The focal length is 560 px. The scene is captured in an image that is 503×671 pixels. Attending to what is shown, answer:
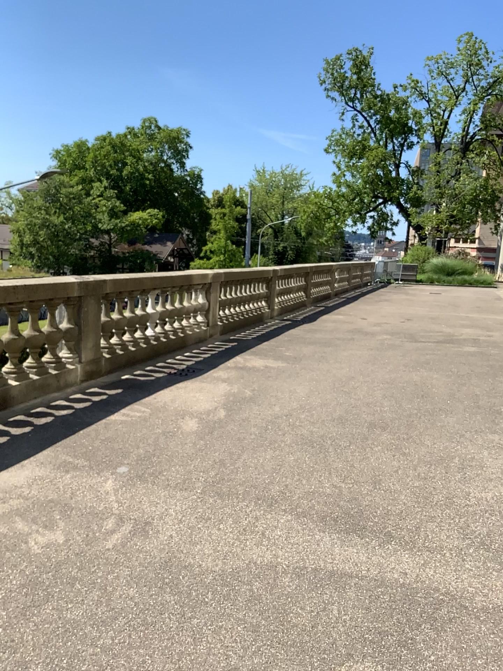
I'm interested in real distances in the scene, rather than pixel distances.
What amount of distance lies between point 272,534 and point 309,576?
40 cm

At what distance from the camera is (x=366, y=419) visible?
4840 millimetres

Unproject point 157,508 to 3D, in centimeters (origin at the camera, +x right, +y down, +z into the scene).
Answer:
(-52, 101, 313)

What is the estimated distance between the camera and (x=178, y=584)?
2455mm

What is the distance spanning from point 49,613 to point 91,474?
1350 millimetres

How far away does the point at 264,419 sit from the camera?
4820 millimetres

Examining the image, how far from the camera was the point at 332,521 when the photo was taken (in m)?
3.08

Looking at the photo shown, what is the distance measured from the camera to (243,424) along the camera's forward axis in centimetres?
466

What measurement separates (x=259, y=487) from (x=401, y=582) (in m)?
1.14

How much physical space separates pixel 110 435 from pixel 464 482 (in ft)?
8.35

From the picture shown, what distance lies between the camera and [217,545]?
2.79 meters

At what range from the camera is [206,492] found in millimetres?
3361

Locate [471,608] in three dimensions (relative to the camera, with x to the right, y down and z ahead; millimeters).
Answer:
(944, 1195, 2389)

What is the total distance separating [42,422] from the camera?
4711 mm

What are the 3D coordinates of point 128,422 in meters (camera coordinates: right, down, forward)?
(-1.01, 0.77, 4.61)

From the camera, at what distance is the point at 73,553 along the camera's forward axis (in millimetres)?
2648

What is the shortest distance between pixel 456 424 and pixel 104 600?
331 centimetres

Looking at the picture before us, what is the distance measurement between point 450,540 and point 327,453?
1.27 meters
